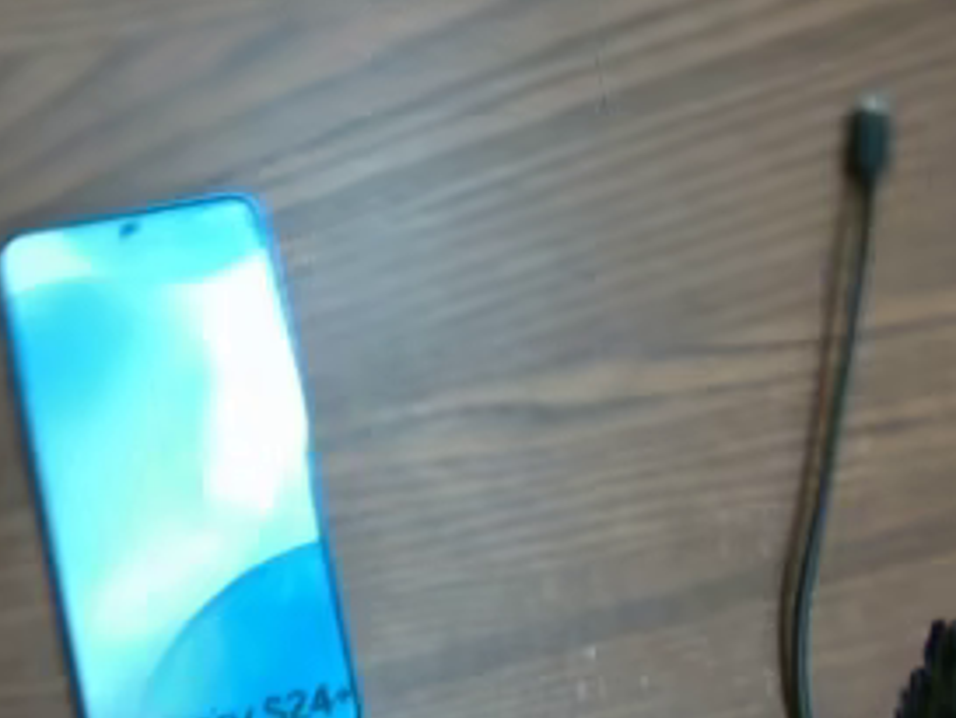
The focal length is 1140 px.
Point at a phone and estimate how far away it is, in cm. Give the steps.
Pixel: (141, 295)
Endpoints: (45, 522), (309, 469)
Size in pixels = √((309 - 45)² + (522 - 469)²) = 269 px
Physical size ≈ 7.3 cm
Distance from the camera = focal length × physical size / size in pixels = 1140 × 7.3 / 269 = 30.9 cm
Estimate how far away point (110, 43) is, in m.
0.331
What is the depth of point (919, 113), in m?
0.381
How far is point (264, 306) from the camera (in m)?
0.324
